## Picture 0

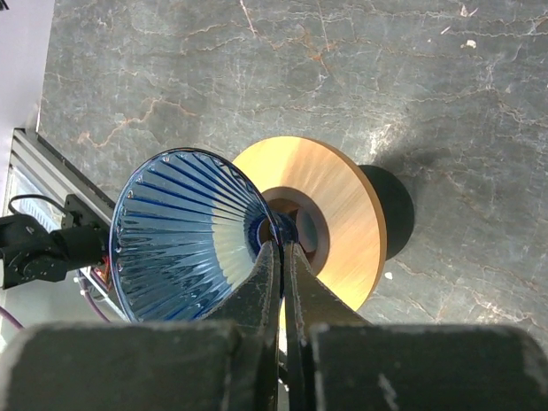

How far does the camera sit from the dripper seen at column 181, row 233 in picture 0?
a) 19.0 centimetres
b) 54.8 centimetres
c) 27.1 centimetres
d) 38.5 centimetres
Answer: a)
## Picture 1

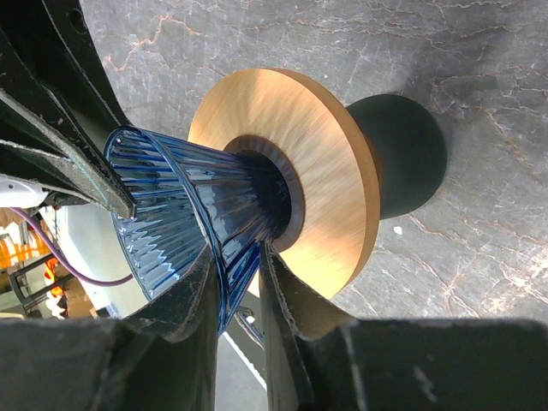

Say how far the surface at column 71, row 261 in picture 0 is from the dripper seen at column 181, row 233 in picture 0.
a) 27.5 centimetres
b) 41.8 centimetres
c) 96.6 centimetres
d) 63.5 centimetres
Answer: b)
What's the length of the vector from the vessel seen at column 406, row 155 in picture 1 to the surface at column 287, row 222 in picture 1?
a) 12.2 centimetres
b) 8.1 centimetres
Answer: a)
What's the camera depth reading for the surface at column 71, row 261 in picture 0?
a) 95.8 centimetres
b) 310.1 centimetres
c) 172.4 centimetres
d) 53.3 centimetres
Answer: d)
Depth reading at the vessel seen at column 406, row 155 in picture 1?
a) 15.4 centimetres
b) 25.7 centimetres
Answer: b)
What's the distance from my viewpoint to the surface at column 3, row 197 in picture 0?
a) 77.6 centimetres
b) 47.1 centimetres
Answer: a)
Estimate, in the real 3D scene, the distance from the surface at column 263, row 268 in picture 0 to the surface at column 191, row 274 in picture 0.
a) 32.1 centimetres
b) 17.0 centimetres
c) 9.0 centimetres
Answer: c)
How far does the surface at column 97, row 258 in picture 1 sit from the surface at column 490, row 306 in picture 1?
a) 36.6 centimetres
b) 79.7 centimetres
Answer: b)
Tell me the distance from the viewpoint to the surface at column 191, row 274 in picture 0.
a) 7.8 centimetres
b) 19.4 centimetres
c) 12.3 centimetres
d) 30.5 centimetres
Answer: b)
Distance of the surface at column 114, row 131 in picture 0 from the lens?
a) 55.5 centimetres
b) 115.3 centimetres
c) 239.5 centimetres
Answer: a)
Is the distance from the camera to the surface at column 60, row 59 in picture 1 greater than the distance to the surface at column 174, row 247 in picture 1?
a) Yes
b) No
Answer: b)
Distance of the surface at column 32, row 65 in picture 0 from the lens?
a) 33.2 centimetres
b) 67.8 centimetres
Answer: b)
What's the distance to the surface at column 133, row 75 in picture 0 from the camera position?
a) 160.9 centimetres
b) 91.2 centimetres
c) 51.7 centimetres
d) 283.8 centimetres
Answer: c)
